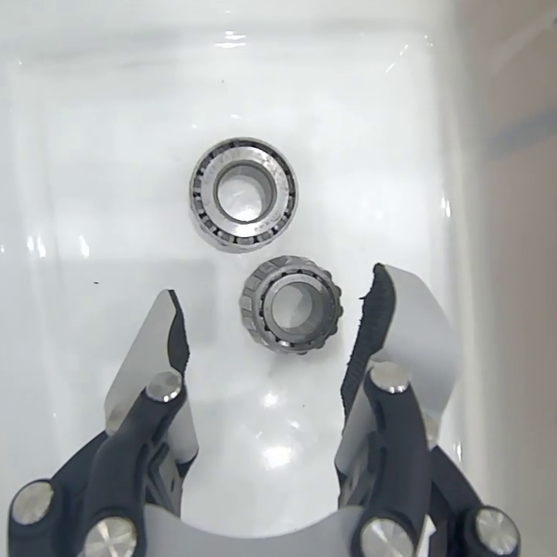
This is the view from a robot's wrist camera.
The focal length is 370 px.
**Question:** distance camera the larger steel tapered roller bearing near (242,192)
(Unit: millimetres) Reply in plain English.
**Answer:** The photo places the larger steel tapered roller bearing near (242,192) at a depth of 137 mm.

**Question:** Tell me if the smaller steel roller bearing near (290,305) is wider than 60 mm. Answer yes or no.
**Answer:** No

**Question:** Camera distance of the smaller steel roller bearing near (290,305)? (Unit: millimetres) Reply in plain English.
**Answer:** The scene depth at the smaller steel roller bearing near (290,305) is 145 mm.

